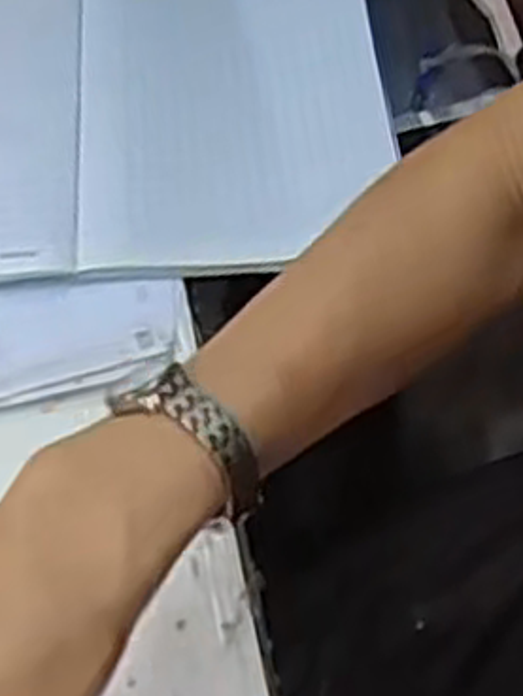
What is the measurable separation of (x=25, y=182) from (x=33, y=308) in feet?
0.225

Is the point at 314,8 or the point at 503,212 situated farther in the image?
the point at 314,8

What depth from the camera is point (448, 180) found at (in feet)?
1.435

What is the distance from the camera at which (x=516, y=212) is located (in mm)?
446

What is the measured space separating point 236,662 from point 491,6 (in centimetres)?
41.2

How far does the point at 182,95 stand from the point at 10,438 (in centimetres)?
20.0

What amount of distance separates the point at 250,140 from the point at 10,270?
0.149m

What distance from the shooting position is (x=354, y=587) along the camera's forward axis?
574mm

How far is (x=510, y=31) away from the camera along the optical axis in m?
0.722

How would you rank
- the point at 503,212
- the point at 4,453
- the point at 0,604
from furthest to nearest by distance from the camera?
the point at 4,453
the point at 503,212
the point at 0,604

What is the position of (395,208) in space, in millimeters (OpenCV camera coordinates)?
(47, -49, 437)

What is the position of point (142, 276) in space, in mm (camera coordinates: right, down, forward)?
(-54, -33, 579)

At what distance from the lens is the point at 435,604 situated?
547 millimetres

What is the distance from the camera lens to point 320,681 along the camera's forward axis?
562 millimetres

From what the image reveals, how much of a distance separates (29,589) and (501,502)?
27.4 cm

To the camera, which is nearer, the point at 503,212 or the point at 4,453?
the point at 503,212

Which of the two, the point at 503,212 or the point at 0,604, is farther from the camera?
the point at 503,212

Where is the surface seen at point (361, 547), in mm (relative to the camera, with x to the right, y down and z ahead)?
(46, 89, 592)

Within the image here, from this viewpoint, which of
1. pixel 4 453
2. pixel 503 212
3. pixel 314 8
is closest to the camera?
pixel 503 212

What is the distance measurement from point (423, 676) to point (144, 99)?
11.77 inches

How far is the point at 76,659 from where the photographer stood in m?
0.348

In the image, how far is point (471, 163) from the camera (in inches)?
17.31

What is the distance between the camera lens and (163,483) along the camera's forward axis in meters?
0.377
